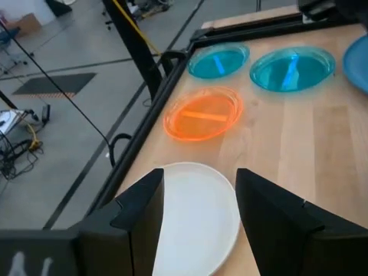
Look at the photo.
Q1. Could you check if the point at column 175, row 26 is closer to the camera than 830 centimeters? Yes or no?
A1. Yes.

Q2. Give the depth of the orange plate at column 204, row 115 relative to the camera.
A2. 49.7 centimeters.

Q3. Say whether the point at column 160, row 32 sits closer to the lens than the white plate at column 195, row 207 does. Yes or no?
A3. No.

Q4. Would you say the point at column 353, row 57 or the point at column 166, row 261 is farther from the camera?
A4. The point at column 353, row 57.

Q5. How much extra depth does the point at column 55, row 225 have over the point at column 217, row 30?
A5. 84.7 centimeters.

